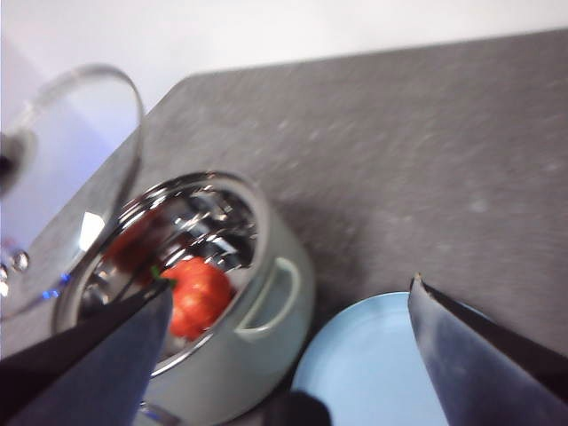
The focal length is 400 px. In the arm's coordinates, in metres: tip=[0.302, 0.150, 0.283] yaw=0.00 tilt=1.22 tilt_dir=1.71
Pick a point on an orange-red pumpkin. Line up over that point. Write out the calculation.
Orange-red pumpkin: pixel (198, 294)
Spot straight below the gripper: below the picture
Gap right in the picture ~ -0.155 m
Gap up in the picture ~ 0.148 m
Picture right, in the arm's axes = (cos(yaw), sin(yaw)) = (cos(0.00), sin(0.00)) = (1.000, 0.000)
Picture up, in the arm's axes = (-sin(yaw), cos(yaw)) = (0.000, 1.000)
Move = gap right * picture right + gap up * picture up = -0.155 * (1.000, 0.000) + 0.148 * (0.000, 1.000) = (-0.155, 0.148) m
Target = tip + move = (0.302, 0.150) + (-0.155, 0.148) = (0.147, 0.298) m
Length of the move = sqrt((-0.155)**2 + 0.148**2) = 0.214 m
Already lined up (within 0.02 m)? 0.214 >= 0.02, so no
